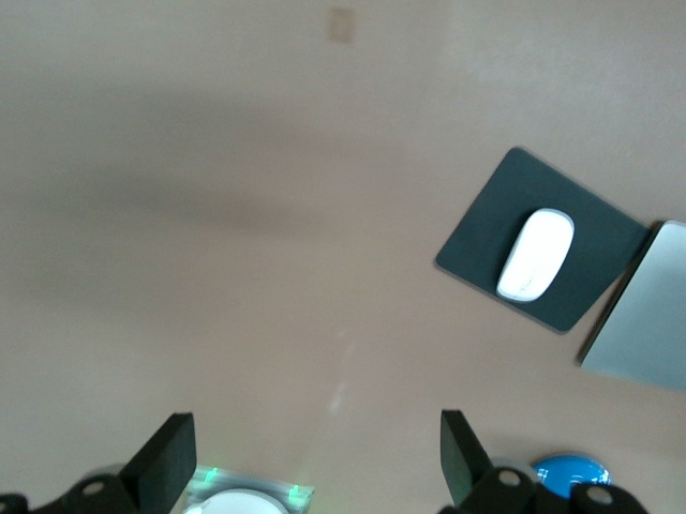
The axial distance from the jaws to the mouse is 0.303 m.
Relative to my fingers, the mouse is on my right.
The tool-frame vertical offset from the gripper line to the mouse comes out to 0.044 m up.
